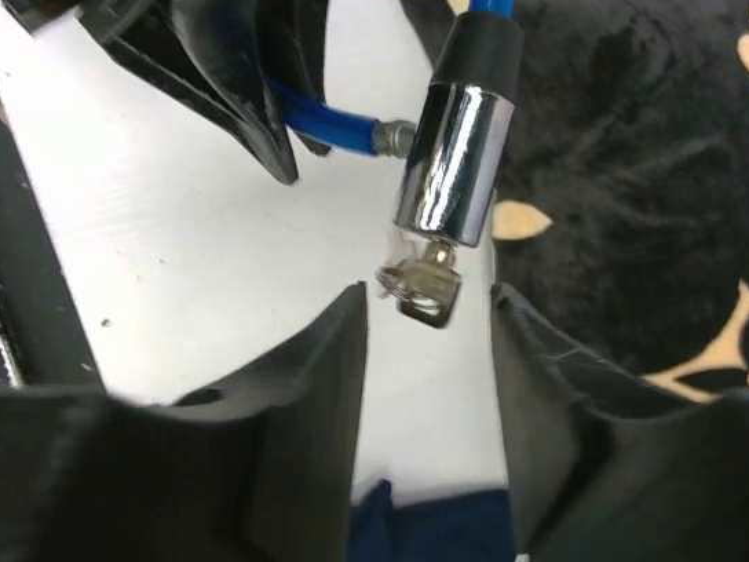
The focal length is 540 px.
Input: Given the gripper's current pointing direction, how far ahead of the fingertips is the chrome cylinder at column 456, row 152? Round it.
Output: Still 2 centimeters.
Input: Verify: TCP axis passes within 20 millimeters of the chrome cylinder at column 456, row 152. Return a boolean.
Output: False
